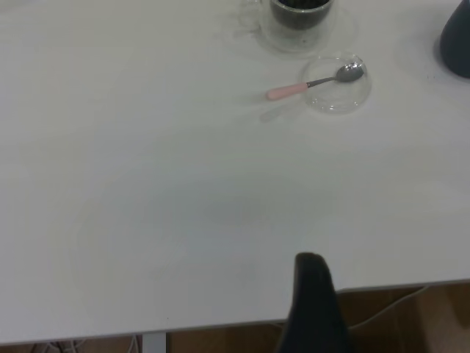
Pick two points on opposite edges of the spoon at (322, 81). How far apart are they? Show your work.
Actual span ~ 12.7 cm
Edges: (269, 99), (362, 68)
Span in pixels = sqrt((362 - 269)**2 + (99 - 68)**2) = 98 px
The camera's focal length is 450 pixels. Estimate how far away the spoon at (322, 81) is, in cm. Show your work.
Distance = focal length * actual span / span in pixels = 450 * 12.7 / 98 = 58.3 cm
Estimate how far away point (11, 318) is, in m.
0.451
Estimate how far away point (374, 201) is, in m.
0.503
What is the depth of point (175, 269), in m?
0.471
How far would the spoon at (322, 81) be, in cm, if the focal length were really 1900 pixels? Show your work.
Distance = focal length * actual span / span in pixels = 1900 * 12.7 / 98 = 246.2 cm
